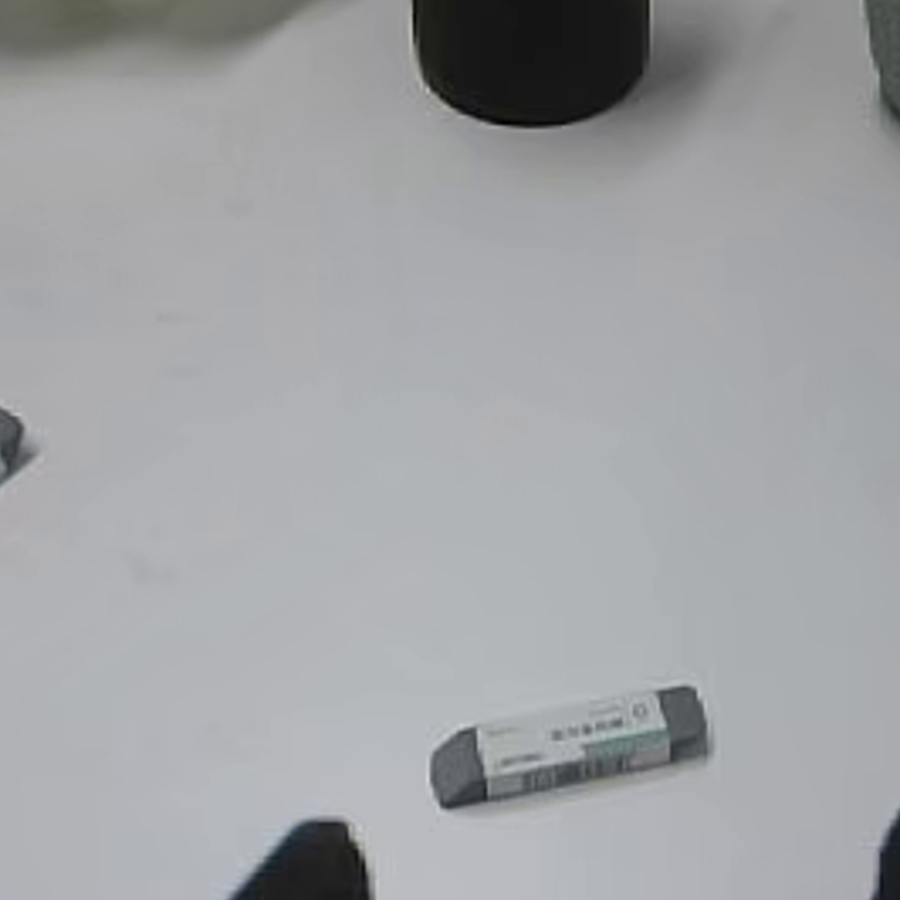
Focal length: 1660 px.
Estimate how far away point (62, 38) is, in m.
0.541
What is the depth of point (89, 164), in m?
0.506
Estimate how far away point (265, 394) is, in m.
0.453
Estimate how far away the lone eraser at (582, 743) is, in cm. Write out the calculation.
True size ~ 6.4 cm
Edges: (432, 777), (706, 716)
Size in pixels = sqrt((706 - 432)**2 + (777 - 716)**2) = 281 px
Distance = focal length * true size / size in pixels = 1660 * 6.4 / 281 = 37.8 cm
